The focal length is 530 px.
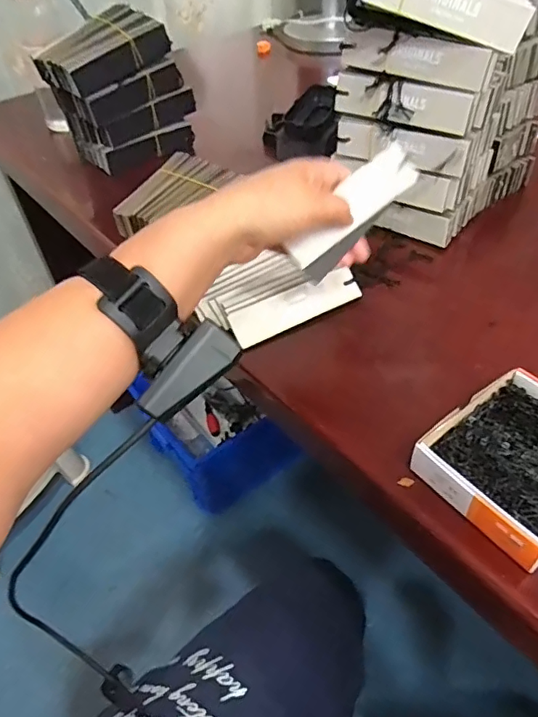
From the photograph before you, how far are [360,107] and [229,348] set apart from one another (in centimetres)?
30.6

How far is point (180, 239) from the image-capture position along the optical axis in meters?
0.32

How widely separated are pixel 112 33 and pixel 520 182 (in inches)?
19.68

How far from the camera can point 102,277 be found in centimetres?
30.5

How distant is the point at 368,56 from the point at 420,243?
0.591ft

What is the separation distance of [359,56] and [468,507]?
39.2 centimetres

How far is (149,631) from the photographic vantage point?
986mm

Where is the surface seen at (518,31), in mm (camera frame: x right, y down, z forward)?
(194, -254, 419)

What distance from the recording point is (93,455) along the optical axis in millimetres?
1255

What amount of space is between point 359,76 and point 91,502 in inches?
40.33

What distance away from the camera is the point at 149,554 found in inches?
45.48

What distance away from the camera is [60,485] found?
1.19 m

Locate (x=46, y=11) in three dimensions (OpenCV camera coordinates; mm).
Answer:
(-292, -454, 716)

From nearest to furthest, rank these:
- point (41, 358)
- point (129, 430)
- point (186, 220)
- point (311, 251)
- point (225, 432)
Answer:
point (41, 358)
point (186, 220)
point (311, 251)
point (225, 432)
point (129, 430)

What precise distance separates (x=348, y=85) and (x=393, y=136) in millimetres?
64

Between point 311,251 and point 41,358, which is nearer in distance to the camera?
point 41,358

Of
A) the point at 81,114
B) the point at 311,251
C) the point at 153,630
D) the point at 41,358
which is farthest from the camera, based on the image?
the point at 153,630

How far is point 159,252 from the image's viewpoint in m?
0.32

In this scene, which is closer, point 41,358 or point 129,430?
point 41,358

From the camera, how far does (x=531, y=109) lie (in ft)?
1.85

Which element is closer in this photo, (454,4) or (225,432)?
(454,4)

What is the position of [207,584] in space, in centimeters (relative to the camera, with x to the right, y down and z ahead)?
(-12.5, 45.7, 104.4)

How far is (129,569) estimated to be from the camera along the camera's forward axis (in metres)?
1.13
